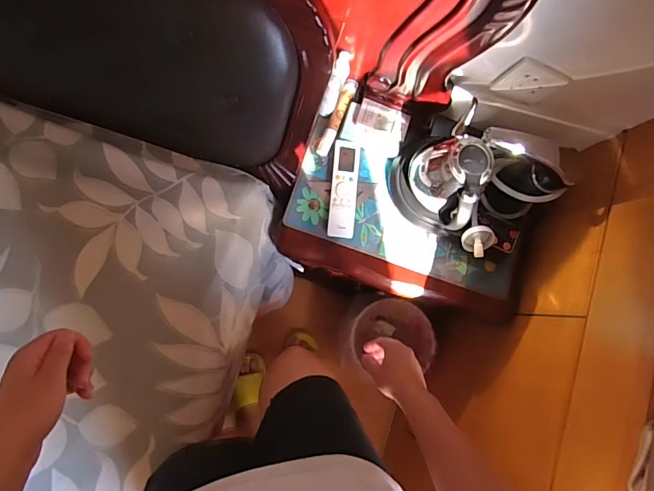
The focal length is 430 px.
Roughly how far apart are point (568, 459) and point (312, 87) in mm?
682

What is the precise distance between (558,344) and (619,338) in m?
0.124

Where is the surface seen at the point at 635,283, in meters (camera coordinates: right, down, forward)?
(0.457, 0.056, 0.637)

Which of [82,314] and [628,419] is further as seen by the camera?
[82,314]

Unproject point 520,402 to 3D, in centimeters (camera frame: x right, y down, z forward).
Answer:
(34.9, 28.2, 77.4)

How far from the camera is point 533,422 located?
73.0 centimetres

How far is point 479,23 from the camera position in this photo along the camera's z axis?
1.949ft

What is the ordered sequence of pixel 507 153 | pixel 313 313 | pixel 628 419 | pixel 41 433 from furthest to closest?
pixel 313 313, pixel 507 153, pixel 628 419, pixel 41 433

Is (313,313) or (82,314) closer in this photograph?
(82,314)

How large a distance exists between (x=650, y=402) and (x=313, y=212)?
0.585 meters

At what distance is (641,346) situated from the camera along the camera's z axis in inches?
23.26

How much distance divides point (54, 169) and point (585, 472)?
3.204 ft

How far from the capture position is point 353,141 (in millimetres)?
846

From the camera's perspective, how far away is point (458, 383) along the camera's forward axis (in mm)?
1080

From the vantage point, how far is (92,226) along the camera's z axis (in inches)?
30.14

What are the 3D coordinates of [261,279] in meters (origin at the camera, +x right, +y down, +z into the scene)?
(-0.129, 0.068, 0.853)

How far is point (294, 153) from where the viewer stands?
2.548 ft

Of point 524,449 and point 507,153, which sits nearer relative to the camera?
point 524,449

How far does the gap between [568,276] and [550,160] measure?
227 mm

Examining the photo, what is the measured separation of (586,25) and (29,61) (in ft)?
3.947

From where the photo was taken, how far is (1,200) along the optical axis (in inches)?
29.78

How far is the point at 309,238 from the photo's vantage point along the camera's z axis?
834 mm

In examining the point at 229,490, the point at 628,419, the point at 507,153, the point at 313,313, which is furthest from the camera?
the point at 313,313
